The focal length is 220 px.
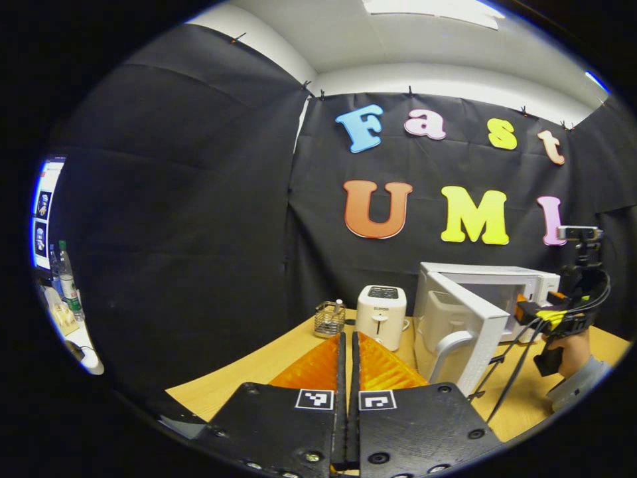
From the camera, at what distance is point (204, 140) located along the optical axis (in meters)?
0.603

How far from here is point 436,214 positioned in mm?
792

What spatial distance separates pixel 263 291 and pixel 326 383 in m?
0.838

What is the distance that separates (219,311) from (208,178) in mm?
538

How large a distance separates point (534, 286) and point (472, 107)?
1117 millimetres

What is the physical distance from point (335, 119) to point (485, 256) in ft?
3.551

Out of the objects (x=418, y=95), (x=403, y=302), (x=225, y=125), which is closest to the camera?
(x=403, y=302)

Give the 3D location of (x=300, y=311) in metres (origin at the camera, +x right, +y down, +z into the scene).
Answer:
(-0.097, 0.390, 0.957)

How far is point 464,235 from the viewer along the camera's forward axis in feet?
2.433

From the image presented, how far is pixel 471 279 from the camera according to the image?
1.263 ft

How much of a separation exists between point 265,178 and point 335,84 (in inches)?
35.59

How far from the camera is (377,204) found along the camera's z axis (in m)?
0.876

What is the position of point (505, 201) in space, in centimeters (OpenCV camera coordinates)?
(83.9, -20.5, 67.5)

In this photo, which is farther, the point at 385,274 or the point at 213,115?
the point at 385,274

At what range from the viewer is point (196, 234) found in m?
0.638

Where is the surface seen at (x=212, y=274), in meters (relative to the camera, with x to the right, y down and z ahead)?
(-0.383, 0.139, 0.684)

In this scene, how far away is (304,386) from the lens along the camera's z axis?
7.5cm

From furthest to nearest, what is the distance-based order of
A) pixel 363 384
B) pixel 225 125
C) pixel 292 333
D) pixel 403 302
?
1. pixel 225 125
2. pixel 292 333
3. pixel 403 302
4. pixel 363 384

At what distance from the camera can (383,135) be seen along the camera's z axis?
2.930ft

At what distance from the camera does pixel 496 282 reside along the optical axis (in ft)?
1.184

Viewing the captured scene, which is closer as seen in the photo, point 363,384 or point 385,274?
point 363,384

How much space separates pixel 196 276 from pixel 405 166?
38.83 inches

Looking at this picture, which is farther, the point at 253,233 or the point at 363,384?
the point at 253,233
